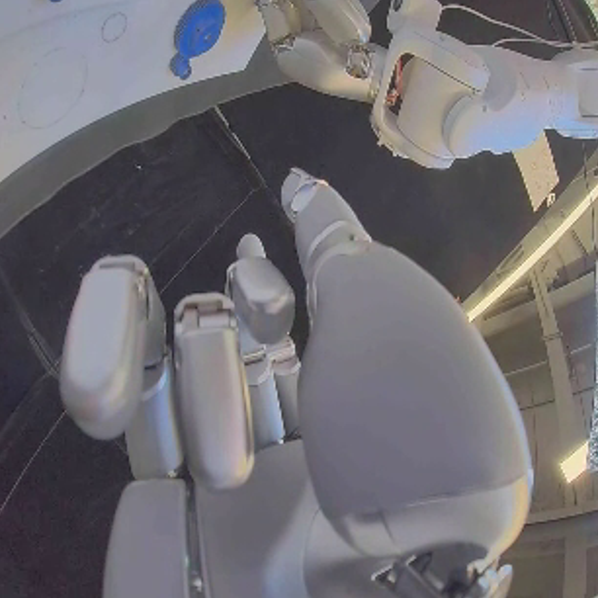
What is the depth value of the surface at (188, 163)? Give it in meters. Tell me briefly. From where the picture was taken, the surface at (188, 163) is about 0.904 m away.
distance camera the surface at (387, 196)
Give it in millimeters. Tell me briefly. The surface at (387, 196) has a depth from the camera of 1060 mm.
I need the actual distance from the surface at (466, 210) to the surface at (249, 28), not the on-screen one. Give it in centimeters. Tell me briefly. The straight-line distance between the surface at (466, 210) and the surface at (249, 28) is 109.7 cm.
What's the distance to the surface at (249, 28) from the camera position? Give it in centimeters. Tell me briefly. The distance between the lens and the surface at (249, 28) is 30.1 cm.
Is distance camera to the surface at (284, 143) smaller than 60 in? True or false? True
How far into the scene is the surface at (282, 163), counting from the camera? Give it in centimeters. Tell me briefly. Relative to the camera, the surface at (282, 163) sits at a depth of 108.1 cm.
